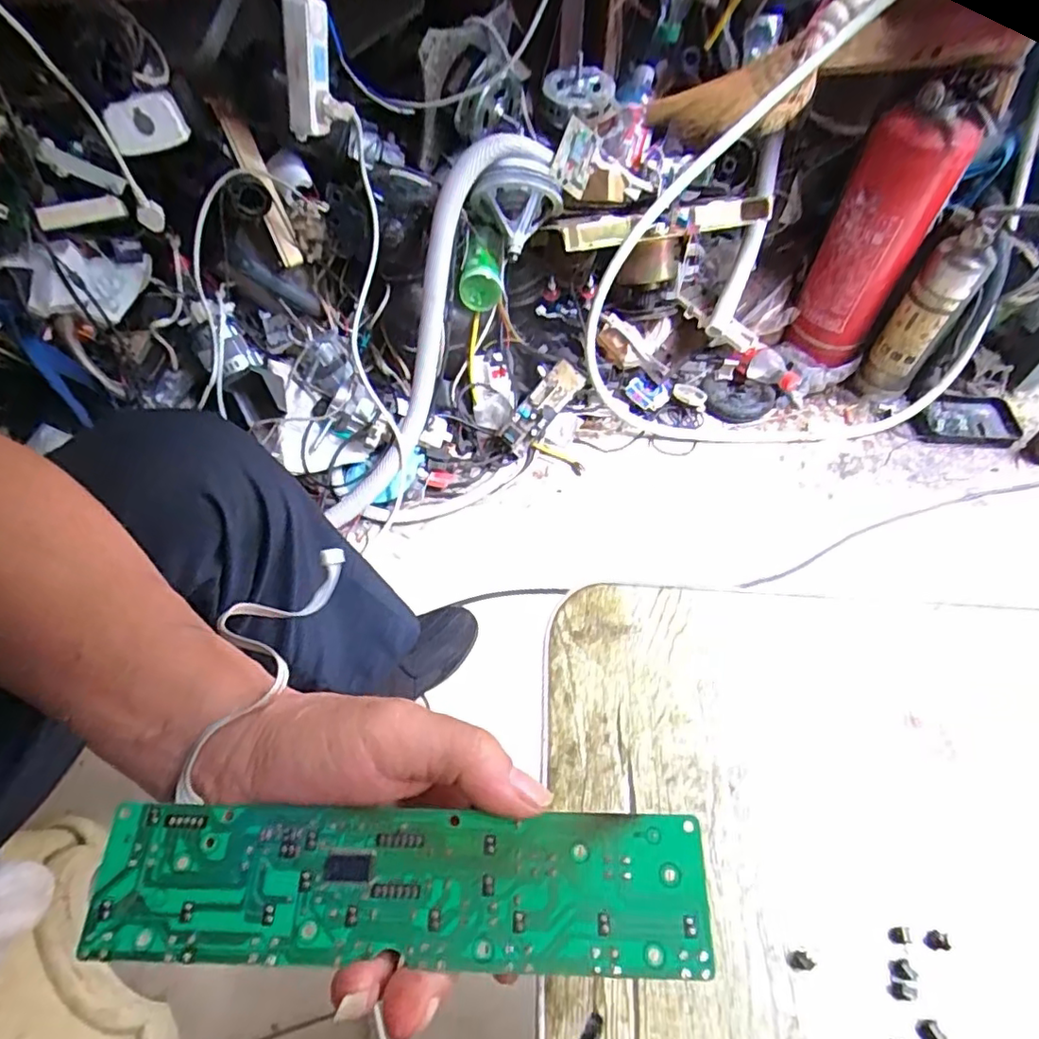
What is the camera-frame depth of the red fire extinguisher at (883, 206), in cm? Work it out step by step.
Opposite edges: (945, 87), (791, 345)
Actual size parallel to the image plane ≈ 49.5 cm
Apparent size = √((945 − 791)² + (345 − 87)²) = 300 px
Focal length ≈ 590 px
Distance from the camera = focal length × actual size / apparent size = 590 × 49.5 / 300 = 97.3 cm
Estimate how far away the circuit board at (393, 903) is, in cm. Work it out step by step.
Opposite edges: (94, 879), (709, 899)
Actual size parallel to the image plane ≈ 21.0 cm
Apparent size = √((709 − 94)² + (899 − 879)²) = 615 px
Distance from the camera = focal length × actual size / apparent size = 590 × 21.0 / 615 = 20.1 cm
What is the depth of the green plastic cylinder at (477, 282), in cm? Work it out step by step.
Opposite edges: (480, 242), (480, 314)
Actual size parallel to the image plane ≈ 11.6 cm
Apparent size = 314 − 242 = 72 px
Distance from the camera = focal length × actual size / apparent size = 590 × 11.6 / 72 = 95.1 cm
